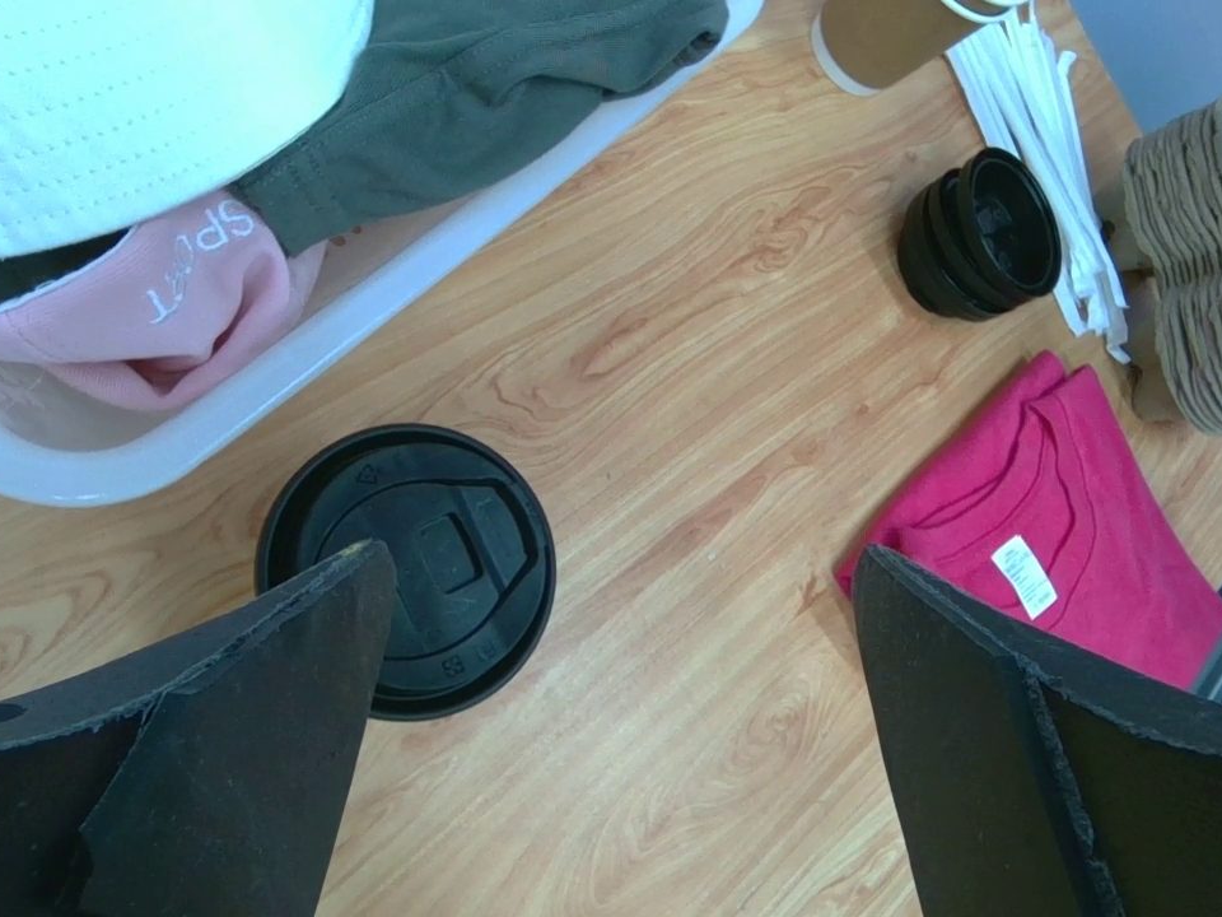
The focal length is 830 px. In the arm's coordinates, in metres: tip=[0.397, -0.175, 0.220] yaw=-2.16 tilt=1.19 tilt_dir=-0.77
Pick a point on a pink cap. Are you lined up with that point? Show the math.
Pink cap: at (141, 329)
Spot straight below the gripper: (479, 621)
Error right in the picture ≈ -0.095 m
Error up in the picture ≈ 0.067 m
Picture right, in the arm's axes = (cos(yaw), sin(yaw)) = (cos(-2.16), sin(-2.16)) = (-0.556, -0.831)
Picture up, in the arm's axes = (-sin(yaw), cos(yaw)) = (0.831, -0.556)
Move = error right × picture right + error up × picture up = -0.095 × (-0.556, -0.831) + 0.067 × (0.831, -0.556) = (0.108, 0.042) m
New position = tip + move = (0.397, -0.175) + (0.108, 0.042) = (0.505, -0.133) m
Distance to move = √(0.108² + 0.042²) = 0.116 m
Lined up (within 0.02 m)? 0.116 ≥ 0.02, so no
